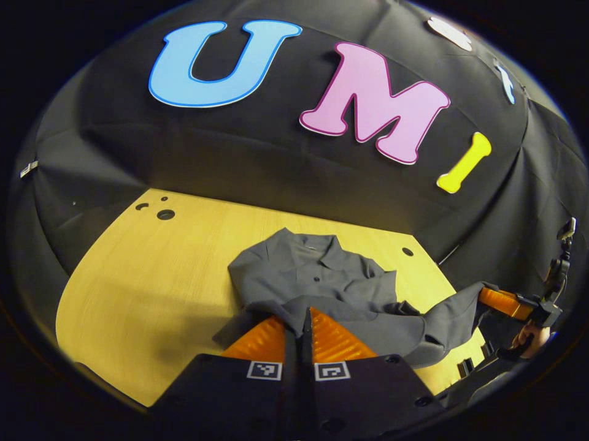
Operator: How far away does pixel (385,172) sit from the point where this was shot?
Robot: 48.4 cm
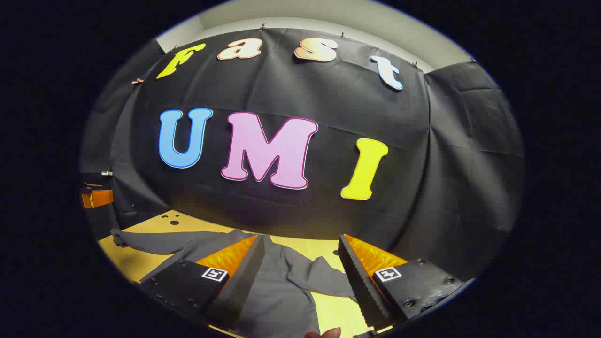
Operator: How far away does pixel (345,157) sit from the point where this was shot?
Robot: 60.9 cm
